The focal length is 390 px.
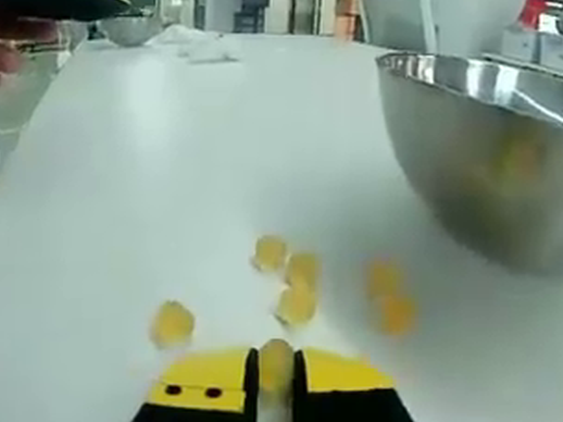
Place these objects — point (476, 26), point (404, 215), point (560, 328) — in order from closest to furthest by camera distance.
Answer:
1. point (560, 328)
2. point (404, 215)
3. point (476, 26)

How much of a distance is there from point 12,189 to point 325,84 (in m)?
0.496

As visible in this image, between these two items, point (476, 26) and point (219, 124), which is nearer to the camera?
point (219, 124)

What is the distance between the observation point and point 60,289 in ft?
0.482

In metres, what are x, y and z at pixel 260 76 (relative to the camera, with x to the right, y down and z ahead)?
(-0.035, -0.223, 0.623)

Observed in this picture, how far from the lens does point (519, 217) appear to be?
0.123 metres

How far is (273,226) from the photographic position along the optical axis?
0.208m

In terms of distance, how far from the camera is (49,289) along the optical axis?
145mm

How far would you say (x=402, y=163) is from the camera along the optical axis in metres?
0.179

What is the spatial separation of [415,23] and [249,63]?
83.8 cm

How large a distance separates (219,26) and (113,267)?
21.192 ft

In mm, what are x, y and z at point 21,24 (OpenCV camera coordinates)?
(-197, -133, 220)

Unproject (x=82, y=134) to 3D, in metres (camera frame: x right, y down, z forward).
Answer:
(-0.186, -0.068, 0.326)

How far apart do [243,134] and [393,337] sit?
249mm

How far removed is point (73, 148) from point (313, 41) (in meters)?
1.237

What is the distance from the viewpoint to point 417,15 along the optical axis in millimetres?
1228

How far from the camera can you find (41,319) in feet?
0.426

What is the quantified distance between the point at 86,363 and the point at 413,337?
4.69 inches

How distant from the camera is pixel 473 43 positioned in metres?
2.472

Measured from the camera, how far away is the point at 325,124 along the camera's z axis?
0.388 m

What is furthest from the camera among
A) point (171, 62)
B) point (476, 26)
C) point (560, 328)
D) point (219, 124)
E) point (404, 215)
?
point (476, 26)

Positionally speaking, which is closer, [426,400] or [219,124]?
[426,400]

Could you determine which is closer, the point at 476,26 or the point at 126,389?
the point at 126,389
